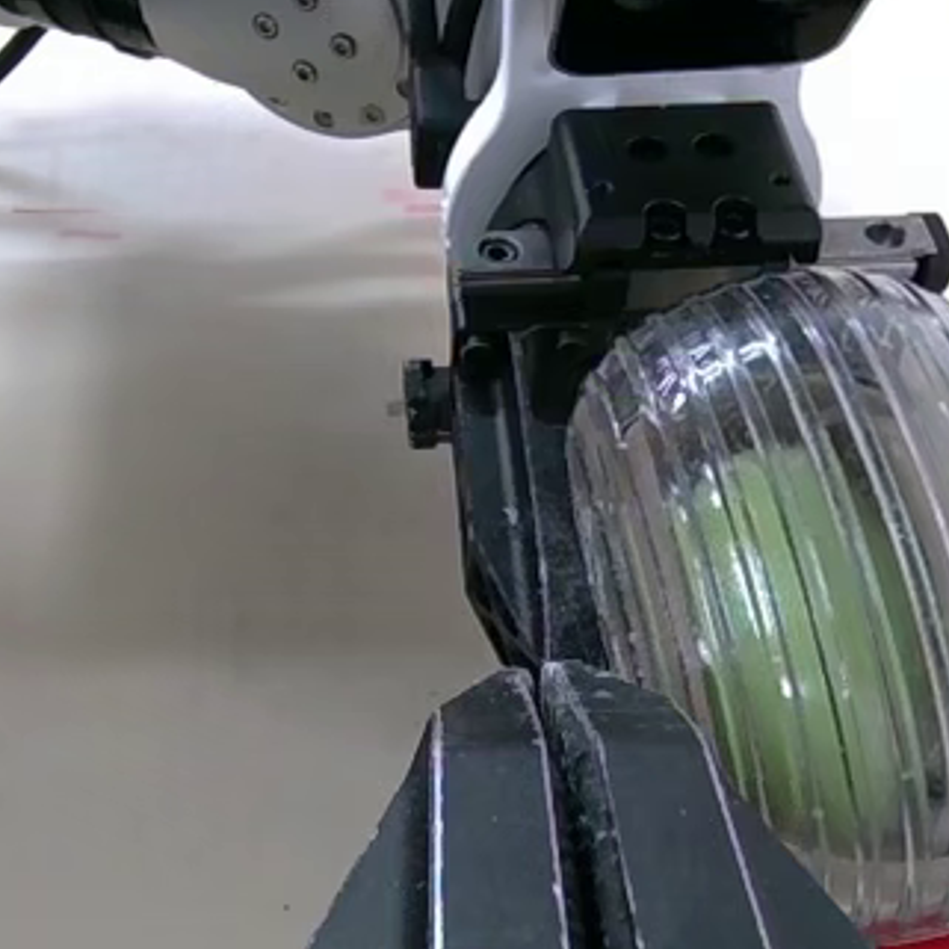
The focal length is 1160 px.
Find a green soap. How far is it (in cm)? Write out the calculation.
Pixel: (796, 690)
Endpoints: (770, 454), (850, 848)
Size in pixels = √((850 − 770)² + (848 − 454)²) = 402 px
Real size ≈ 3.5 cm
Distance from the camera = focal length × real size / size in pixels = 1160 × 3.5 / 402 = 10.1 cm
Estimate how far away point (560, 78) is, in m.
0.158
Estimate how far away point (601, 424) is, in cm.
12.1
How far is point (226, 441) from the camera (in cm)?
25.3
